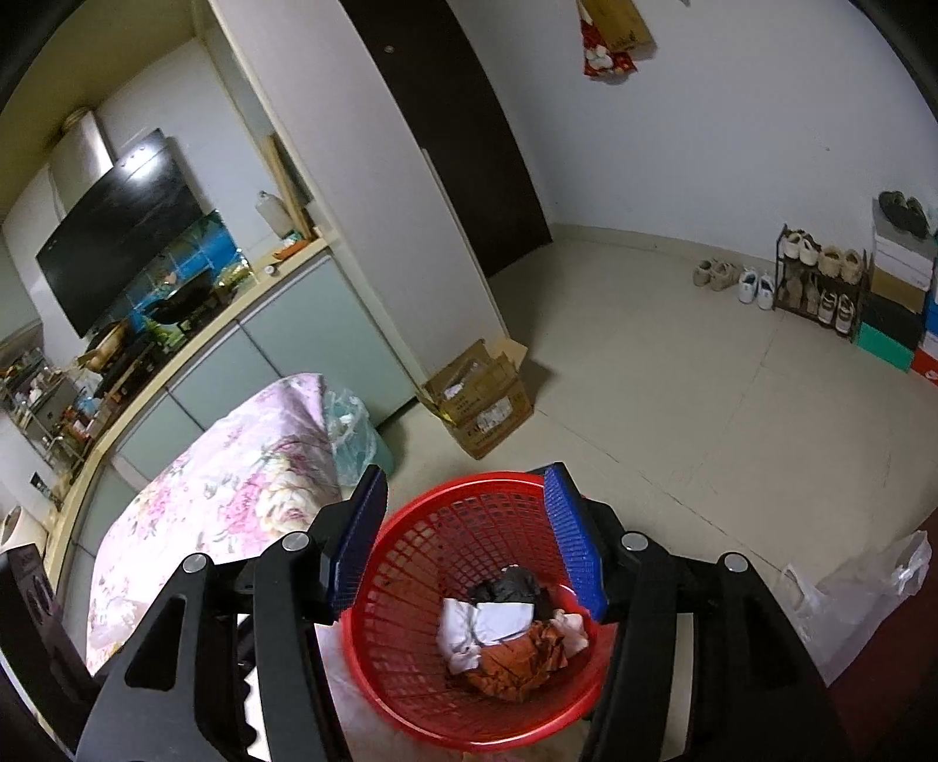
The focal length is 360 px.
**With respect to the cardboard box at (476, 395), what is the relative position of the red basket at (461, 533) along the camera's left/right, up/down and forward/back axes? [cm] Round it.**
left 4 centimetres, down 10 centimetres, back 76 centimetres

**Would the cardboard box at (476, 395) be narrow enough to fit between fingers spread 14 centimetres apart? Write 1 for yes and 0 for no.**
0

